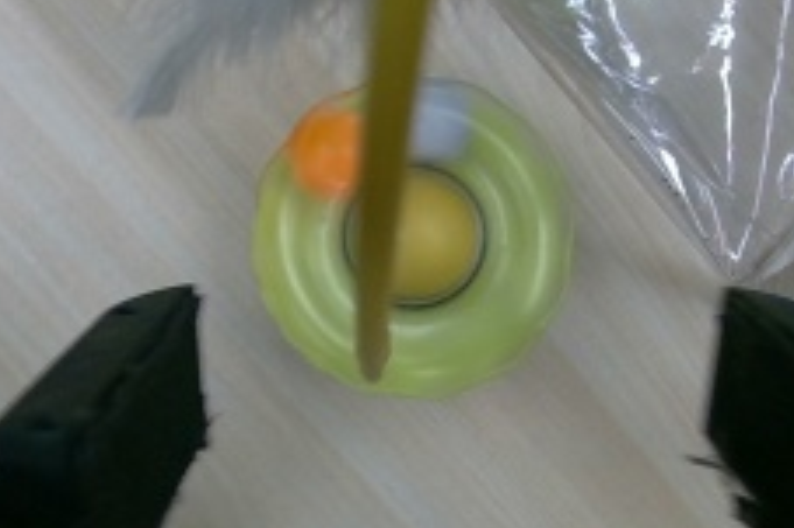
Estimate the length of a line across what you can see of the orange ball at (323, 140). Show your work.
Physical size ~ 2.3 cm
Opposite edges: (323, 106), (323, 197)
Size in pixels = 197 - 106 = 91 px
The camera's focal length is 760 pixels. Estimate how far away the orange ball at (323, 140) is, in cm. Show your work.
Depth = focal length * physical size / size in pixels = 760 * 2.3 / 91 = 19.2 cm
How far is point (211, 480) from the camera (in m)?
0.259
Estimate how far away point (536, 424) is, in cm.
26.8
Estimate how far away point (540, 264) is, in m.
0.205
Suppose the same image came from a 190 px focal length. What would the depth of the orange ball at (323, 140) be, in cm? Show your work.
Depth = focal length * physical size / size in pixels = 190 * 2.3 / 91 = 4.8 cm
